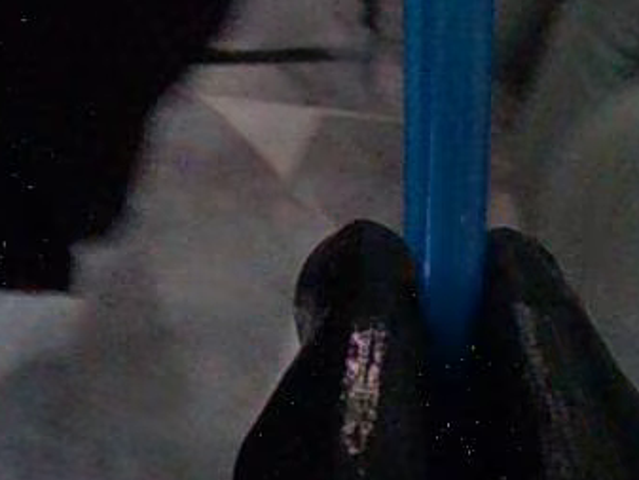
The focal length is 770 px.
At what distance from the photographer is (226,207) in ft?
2.696

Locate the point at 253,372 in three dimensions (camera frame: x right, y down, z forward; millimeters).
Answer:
(-63, 128, 753)

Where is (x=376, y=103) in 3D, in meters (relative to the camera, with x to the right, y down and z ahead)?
(0.066, -0.157, 0.875)

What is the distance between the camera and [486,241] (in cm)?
8.5

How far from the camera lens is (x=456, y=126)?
0.072 m

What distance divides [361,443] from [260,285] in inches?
28.87

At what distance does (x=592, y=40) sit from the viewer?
1.646 feet

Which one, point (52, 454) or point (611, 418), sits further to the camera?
point (52, 454)

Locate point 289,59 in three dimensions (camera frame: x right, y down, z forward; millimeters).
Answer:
(-34, -210, 890)

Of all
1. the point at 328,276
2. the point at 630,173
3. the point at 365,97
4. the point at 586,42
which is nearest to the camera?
the point at 328,276

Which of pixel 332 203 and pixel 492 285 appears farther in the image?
pixel 332 203

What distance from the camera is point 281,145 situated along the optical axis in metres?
0.851

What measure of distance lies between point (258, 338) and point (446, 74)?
709 millimetres

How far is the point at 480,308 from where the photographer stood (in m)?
0.078

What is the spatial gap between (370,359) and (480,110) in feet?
0.085

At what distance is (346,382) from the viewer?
0.066 m

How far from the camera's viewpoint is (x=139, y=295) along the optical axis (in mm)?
781

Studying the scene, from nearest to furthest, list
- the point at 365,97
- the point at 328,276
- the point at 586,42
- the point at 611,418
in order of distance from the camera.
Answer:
1. the point at 611,418
2. the point at 328,276
3. the point at 586,42
4. the point at 365,97

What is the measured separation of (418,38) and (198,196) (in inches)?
30.18

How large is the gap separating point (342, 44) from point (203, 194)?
0.247 m

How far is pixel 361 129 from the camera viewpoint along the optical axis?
862mm

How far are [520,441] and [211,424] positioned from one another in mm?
692

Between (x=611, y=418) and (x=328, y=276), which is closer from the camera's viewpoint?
(x=611, y=418)
